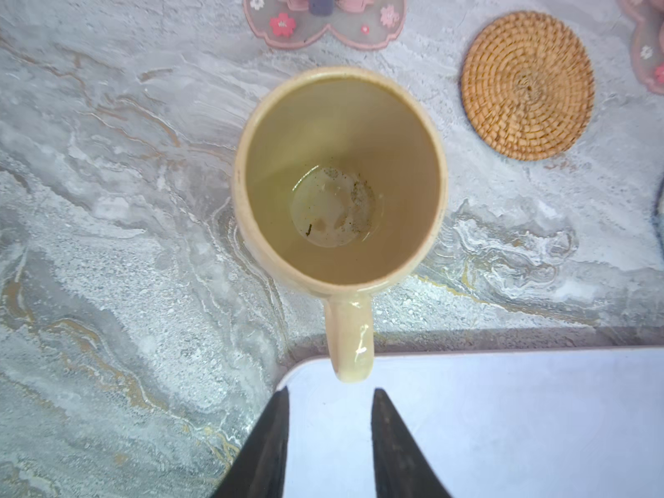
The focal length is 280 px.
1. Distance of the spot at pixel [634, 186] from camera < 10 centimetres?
No
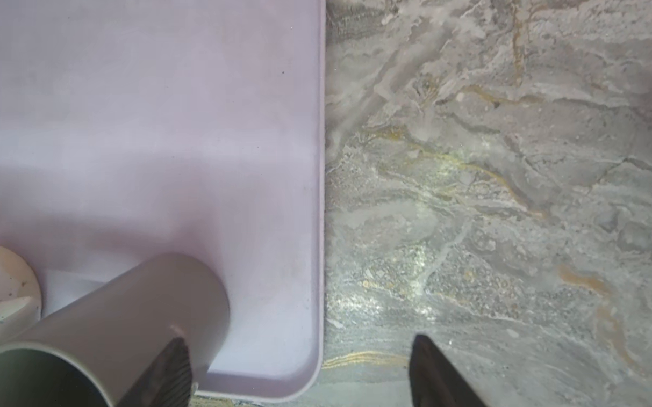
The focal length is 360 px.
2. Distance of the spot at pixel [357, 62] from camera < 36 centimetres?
Yes
